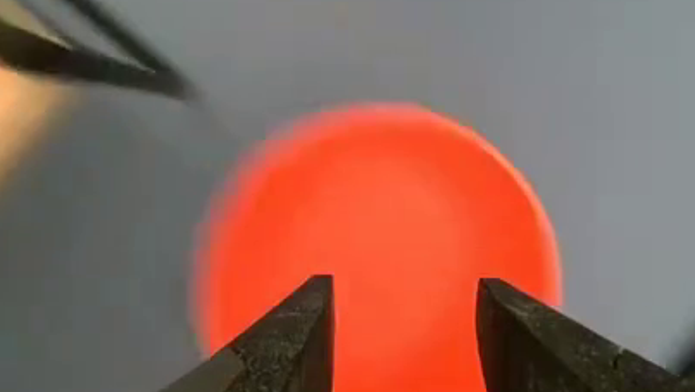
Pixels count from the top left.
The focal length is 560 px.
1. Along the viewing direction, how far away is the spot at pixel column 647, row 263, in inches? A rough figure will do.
13
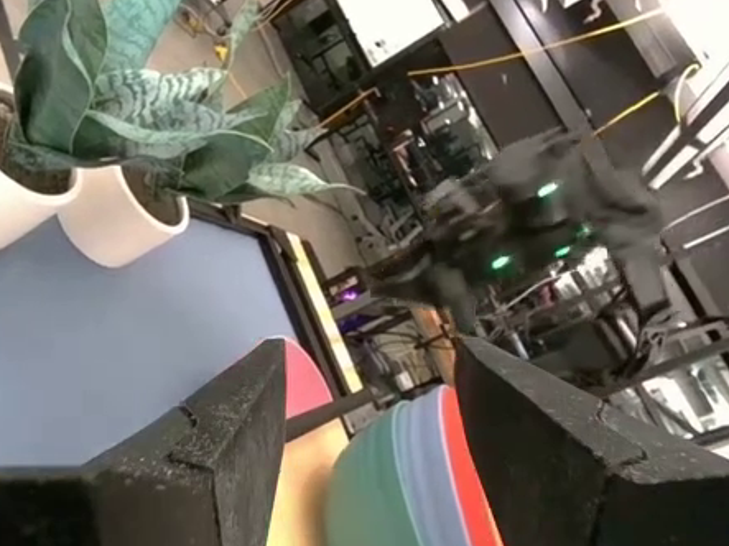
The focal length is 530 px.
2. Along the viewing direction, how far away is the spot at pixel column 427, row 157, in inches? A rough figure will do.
165
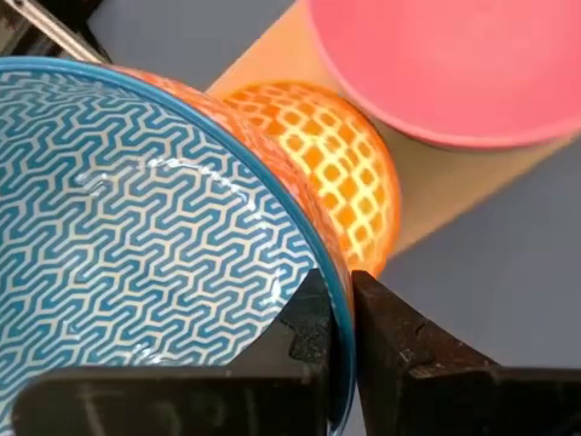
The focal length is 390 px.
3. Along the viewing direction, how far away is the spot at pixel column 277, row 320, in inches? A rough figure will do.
3
